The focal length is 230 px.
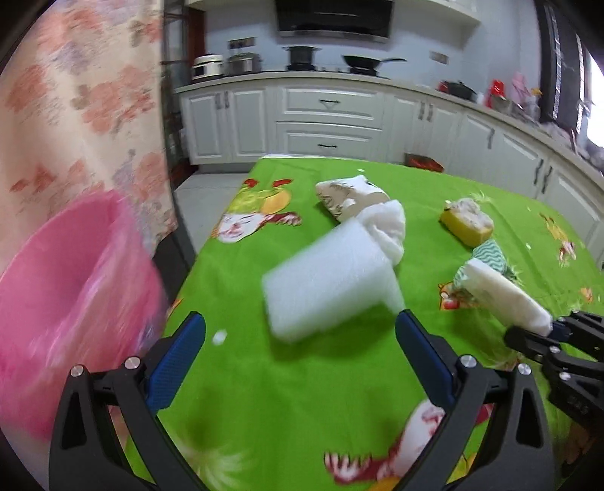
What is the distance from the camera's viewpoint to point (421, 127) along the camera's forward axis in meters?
1.307

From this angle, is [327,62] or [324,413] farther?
[327,62]

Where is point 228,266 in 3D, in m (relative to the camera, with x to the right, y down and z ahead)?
(-0.066, 0.016, 0.208)

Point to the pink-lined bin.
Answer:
(68, 302)

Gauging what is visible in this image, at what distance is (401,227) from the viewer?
19.4cm

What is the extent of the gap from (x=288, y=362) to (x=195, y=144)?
195.0 centimetres

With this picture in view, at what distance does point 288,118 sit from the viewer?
4.717 feet

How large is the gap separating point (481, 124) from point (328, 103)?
3.367 ft

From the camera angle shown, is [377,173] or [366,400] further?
[377,173]

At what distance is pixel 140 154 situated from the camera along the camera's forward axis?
1.330ft

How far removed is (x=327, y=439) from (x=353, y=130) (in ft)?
5.426

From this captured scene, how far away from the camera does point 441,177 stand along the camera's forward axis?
1.198 ft

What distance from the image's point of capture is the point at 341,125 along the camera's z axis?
1421 millimetres

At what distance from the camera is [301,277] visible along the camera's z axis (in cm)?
15.1

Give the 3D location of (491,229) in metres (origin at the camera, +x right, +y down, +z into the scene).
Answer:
(0.236, -0.024, 0.216)

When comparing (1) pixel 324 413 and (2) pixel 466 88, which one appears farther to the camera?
(2) pixel 466 88

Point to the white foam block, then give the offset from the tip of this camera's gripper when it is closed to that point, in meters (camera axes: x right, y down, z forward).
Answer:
(332, 280), offset (0.020, -0.016, 0.009)

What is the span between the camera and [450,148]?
134.4cm

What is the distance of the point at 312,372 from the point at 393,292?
7.6 centimetres
